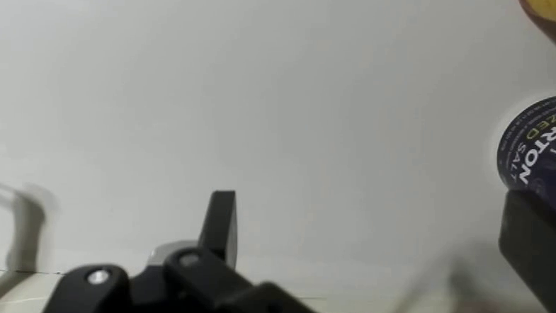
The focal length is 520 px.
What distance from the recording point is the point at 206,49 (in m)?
0.370

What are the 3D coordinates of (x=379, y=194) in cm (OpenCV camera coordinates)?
(7.9, 3.0, 40.6)

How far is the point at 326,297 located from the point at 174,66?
0.225m

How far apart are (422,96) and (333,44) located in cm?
7.5

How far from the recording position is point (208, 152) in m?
0.400

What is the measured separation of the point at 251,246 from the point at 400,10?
217mm

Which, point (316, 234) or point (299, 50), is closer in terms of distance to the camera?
point (299, 50)

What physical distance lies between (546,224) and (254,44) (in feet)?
0.866

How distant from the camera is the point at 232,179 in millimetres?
407

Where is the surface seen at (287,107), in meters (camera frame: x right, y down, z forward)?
(0.007, -0.036, 0.383)

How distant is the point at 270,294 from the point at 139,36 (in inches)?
12.13

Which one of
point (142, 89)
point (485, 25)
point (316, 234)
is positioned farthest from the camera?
point (316, 234)

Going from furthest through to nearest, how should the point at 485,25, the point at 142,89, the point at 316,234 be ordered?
the point at 316,234, the point at 142,89, the point at 485,25

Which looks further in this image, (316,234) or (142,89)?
(316,234)

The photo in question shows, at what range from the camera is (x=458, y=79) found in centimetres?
37.0

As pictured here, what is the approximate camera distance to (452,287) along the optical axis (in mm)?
432

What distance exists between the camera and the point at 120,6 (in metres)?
0.361

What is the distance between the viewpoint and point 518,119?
0.373m

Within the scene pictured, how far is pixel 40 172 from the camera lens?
1.357 feet

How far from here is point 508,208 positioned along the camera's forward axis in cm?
16.0

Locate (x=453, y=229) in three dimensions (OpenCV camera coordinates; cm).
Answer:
(13.9, 5.7, 41.3)

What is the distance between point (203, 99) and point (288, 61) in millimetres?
69
